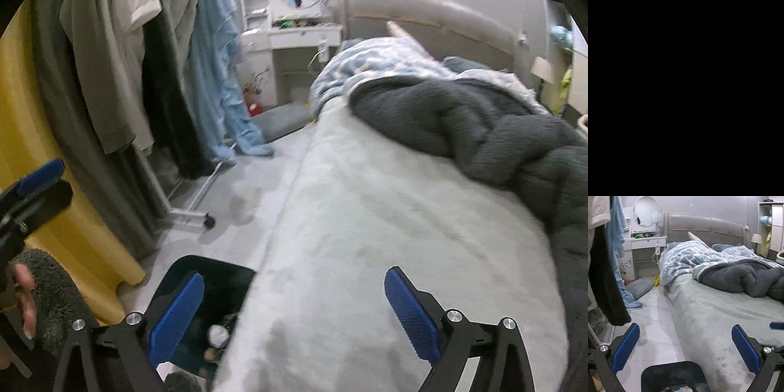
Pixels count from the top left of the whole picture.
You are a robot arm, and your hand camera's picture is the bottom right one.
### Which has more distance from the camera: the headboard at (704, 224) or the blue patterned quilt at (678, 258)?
The headboard is deeper.

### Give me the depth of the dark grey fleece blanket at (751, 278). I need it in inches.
It's 19.0 inches away.

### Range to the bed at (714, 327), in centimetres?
The bed at (714, 327) sits about 34.9 centimetres away.

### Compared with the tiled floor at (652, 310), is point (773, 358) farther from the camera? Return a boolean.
False

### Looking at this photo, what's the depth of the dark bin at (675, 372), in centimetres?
Roughly 39.4 centimetres.

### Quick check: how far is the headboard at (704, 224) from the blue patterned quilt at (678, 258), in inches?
That's roughly 48.0 inches.

